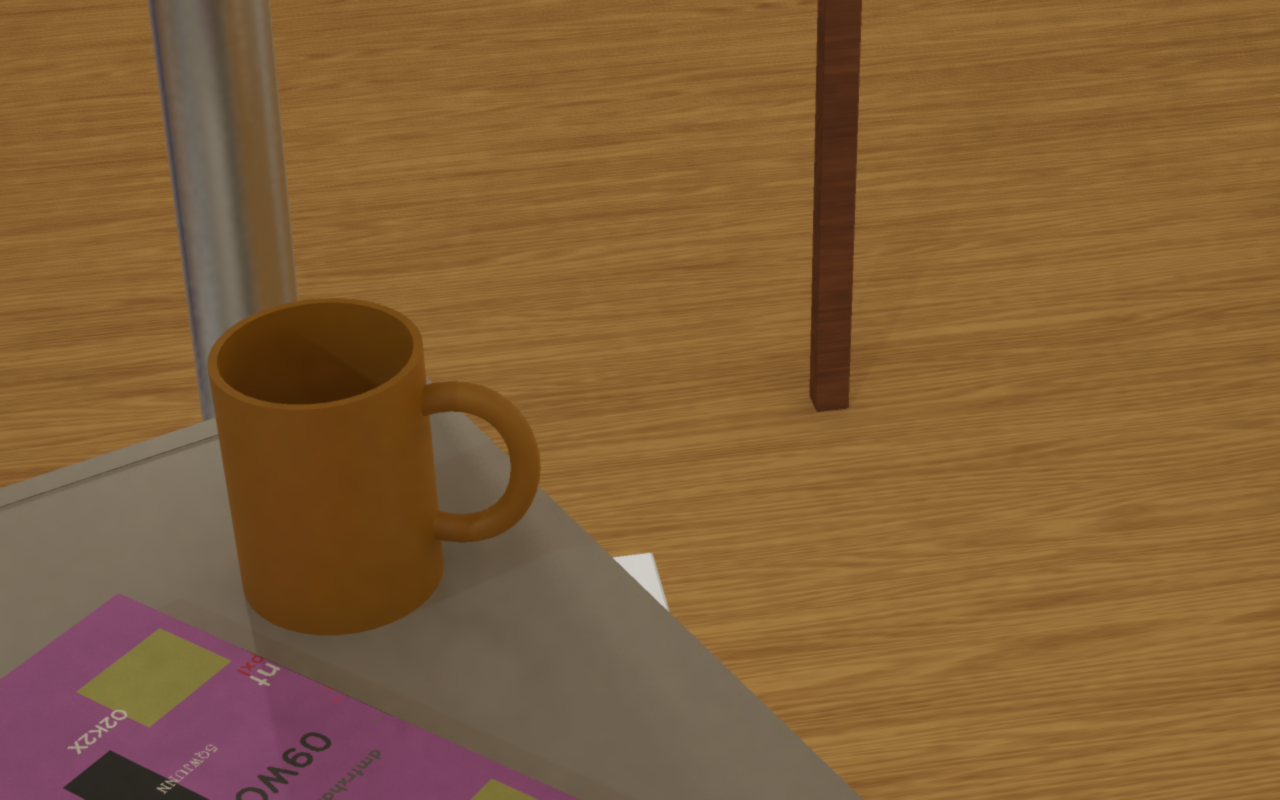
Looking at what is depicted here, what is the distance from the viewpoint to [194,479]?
30.80 inches

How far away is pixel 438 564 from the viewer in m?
0.723

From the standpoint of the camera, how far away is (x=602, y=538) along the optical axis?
10.069 ft

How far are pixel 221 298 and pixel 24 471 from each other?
95.06 inches

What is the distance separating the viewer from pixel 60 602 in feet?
2.369

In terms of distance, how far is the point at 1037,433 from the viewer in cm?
326.9

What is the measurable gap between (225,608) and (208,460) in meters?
0.092

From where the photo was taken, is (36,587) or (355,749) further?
(36,587)

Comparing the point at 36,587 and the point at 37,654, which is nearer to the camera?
the point at 37,654

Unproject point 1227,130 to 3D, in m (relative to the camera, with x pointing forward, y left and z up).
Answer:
(4.147, -1.151, 0.528)

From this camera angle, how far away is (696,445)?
10.714ft

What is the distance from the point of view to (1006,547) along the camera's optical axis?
119.12 inches

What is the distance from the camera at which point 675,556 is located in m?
3.028

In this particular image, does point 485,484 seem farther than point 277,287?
No

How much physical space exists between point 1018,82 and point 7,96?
2106 mm

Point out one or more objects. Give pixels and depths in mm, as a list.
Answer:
- mug [346, 463]: 668 mm

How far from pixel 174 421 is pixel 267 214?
248.1 cm

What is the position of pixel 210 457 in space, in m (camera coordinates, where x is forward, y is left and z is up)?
(0.794, 0.161, -0.022)
